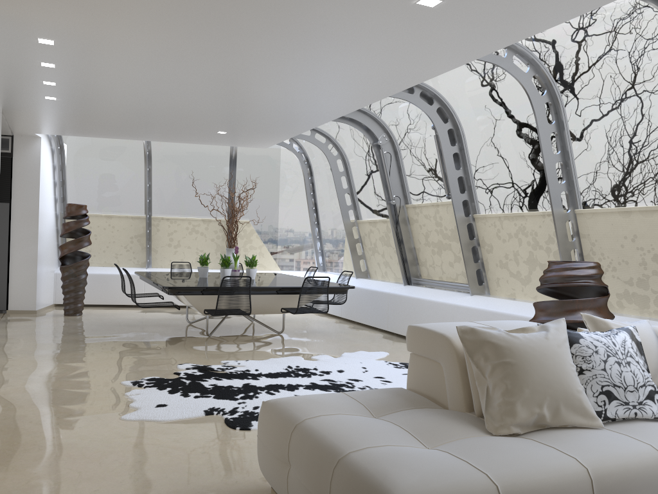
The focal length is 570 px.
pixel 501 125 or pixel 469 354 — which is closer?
pixel 469 354

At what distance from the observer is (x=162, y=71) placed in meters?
5.45

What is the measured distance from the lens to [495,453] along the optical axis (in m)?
2.30

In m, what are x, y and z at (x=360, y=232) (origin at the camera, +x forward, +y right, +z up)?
(9.87, 0.54, 0.25)

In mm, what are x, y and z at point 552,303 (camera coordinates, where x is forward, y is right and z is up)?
(4716, 1848, -465)

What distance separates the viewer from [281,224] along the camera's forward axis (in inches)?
449

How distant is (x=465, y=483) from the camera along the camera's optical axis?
2.05 m

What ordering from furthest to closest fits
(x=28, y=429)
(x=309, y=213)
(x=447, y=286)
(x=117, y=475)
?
(x=309, y=213) → (x=447, y=286) → (x=28, y=429) → (x=117, y=475)

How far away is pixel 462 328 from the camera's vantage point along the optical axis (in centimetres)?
288

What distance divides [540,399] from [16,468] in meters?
2.82

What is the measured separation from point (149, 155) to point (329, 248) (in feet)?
12.6

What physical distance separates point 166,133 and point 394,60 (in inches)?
190

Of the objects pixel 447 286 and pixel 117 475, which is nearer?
pixel 117 475

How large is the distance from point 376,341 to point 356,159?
127 inches

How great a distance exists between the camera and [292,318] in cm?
985

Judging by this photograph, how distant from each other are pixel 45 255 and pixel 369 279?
18.3 ft

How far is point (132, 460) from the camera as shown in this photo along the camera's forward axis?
11.0 feet

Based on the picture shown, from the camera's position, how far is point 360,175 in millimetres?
9498

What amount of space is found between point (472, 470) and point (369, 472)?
391mm

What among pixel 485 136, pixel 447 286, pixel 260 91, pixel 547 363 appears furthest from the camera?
pixel 447 286

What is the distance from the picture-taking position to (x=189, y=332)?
26.4ft

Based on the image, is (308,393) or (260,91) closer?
(308,393)

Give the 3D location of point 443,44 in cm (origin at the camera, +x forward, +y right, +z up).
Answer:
(447, 89, 159)
